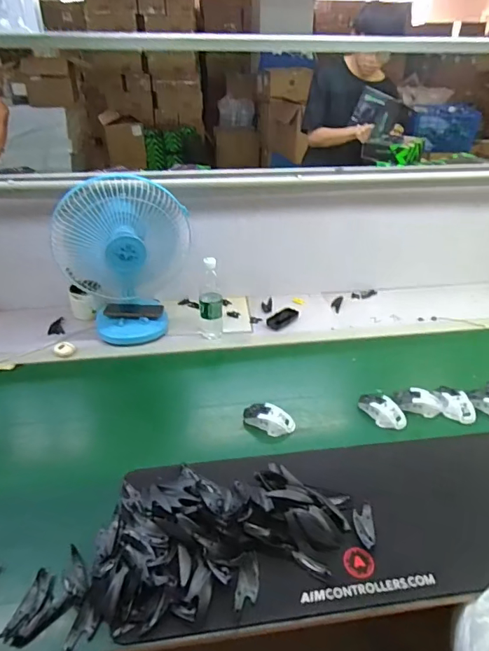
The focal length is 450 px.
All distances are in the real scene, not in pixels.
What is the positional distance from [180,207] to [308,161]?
4.109 feet

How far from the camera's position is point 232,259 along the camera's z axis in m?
1.651

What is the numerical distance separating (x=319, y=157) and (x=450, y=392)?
56.85 inches

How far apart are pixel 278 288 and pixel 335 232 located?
0.292m

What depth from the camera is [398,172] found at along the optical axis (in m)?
1.483

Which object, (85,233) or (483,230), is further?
(483,230)

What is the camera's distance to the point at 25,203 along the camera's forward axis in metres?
1.414

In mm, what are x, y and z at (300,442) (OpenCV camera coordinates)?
(121, 250, 975)

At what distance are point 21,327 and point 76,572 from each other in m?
0.845

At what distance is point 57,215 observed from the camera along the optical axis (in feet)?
3.410

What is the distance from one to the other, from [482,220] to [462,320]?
0.423 m

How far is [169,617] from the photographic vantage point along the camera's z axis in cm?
67.4

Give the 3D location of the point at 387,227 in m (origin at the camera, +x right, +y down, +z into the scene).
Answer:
(0.505, -0.346, 1.610)

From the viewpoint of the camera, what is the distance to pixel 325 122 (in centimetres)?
207.9

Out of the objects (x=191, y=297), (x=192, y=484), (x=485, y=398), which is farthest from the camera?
(x=191, y=297)

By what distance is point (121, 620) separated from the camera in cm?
65.4

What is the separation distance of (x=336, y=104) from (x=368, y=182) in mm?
810

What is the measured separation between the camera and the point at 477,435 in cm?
96.1

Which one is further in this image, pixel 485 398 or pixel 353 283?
pixel 353 283

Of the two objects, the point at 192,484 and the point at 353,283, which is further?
the point at 353,283

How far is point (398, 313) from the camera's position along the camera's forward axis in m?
1.429

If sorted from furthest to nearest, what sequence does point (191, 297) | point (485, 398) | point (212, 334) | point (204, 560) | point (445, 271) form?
point (445, 271), point (191, 297), point (212, 334), point (485, 398), point (204, 560)

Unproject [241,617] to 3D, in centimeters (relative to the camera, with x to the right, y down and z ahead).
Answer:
(-0.5, 43.4, 67.5)
